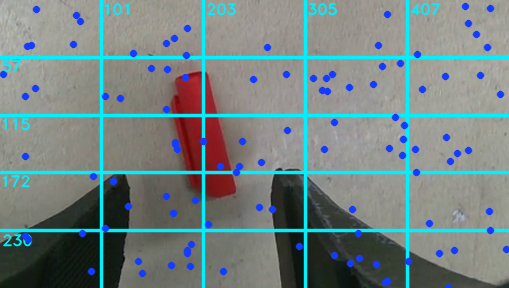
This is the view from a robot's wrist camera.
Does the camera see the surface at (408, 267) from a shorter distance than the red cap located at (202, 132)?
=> Yes
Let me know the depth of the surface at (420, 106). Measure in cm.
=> 18.7cm
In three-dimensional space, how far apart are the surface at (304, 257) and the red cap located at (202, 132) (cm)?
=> 5.3cm
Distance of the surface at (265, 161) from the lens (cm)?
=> 17.7cm
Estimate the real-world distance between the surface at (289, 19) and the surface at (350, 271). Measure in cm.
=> 10.6cm
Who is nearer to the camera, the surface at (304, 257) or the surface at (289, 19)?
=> The surface at (304, 257)
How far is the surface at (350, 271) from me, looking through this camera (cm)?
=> 8.1cm
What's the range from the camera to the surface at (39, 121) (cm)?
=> 15.3cm
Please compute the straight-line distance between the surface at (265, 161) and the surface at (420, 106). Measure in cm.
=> 6.3cm
